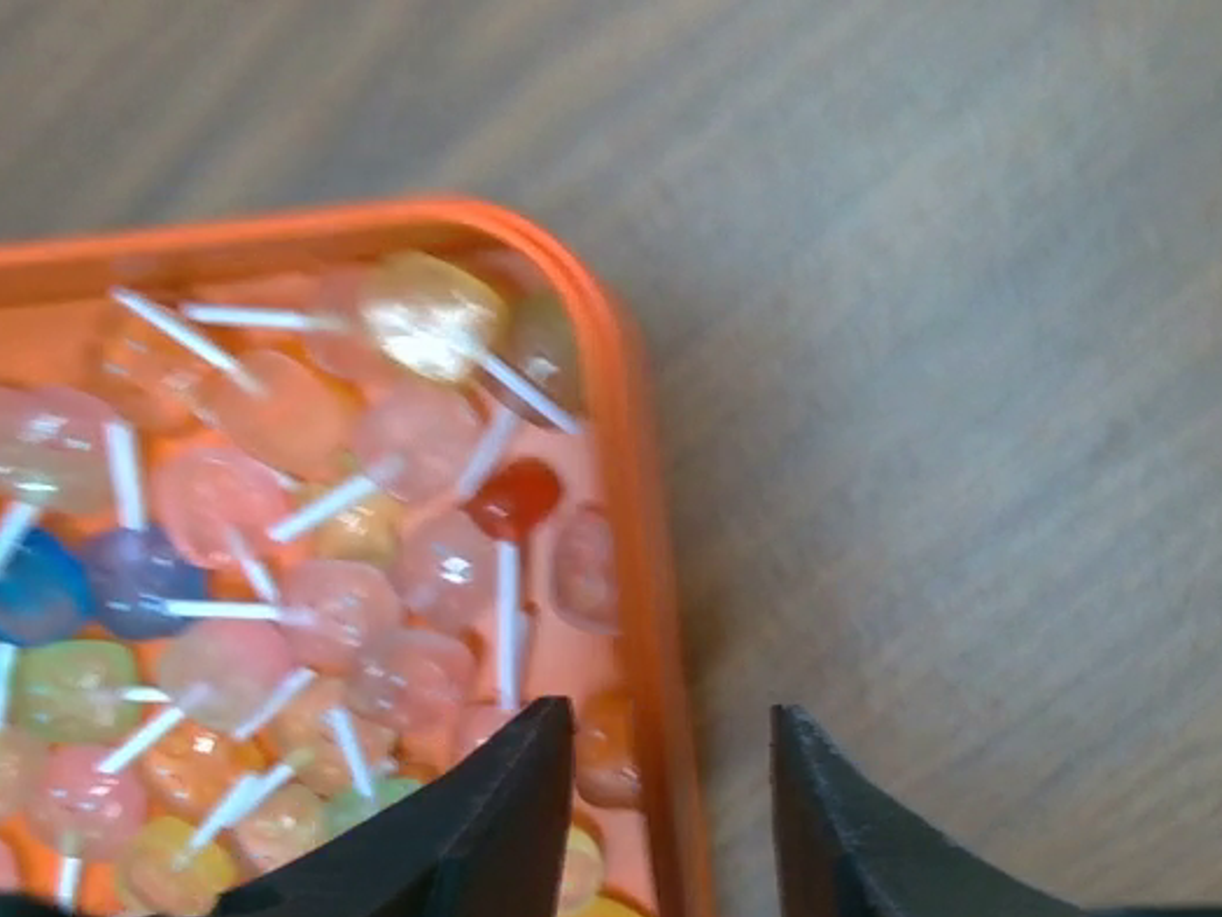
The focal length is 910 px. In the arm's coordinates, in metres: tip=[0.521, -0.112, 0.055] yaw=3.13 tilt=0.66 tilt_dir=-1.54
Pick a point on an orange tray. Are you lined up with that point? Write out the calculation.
Orange tray: at (36, 292)
Going straight down, the gripper lands at: (683, 662)
Offset right in the picture ≈ -0.108 m
Offset up in the picture ≈ 0.069 m
Picture right, in the arm's axes = (cos(yaw), sin(yaw)) = (cos(3.13), sin(3.13)) = (-1.000, 0.012)
Picture up, in the arm's axes = (-sin(yaw), cos(yaw)) = (-0.012, -1.000)
Move = offset right × picture right + offset up × picture up = -0.108 × (-1.000, 0.012) + 0.069 × (-0.012, -1.000) = (0.107, -0.070) m
Target = tip + move = (0.521, -0.112) + (0.107, -0.070) = (0.628, -0.182) m
Length of the move = √(0.107² + (-0.070)²) = 0.128 m
Lined up (within 0.02 m)? 0.128 ≥ 0.02, so no
